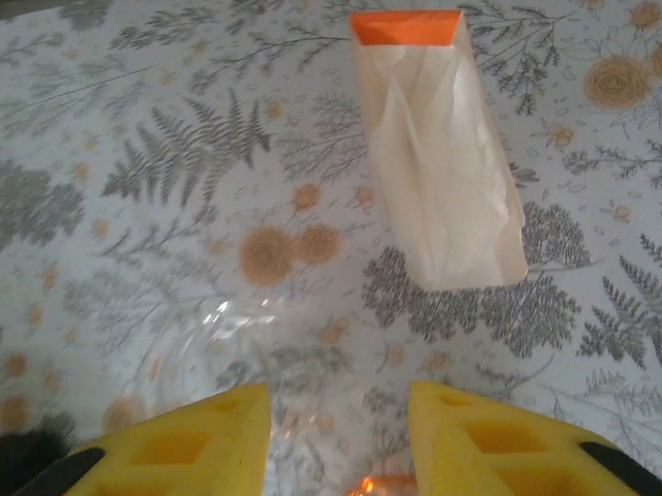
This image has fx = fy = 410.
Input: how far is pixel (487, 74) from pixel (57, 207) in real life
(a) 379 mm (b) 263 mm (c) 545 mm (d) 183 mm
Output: a
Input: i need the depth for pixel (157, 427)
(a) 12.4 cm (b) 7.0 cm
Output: b
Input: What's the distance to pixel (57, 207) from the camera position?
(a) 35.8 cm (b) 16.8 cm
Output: a
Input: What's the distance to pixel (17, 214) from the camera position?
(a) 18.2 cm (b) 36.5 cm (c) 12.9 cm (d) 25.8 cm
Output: b
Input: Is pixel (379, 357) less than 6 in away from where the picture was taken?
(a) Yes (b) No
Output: b
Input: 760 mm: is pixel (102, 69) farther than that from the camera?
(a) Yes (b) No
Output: b
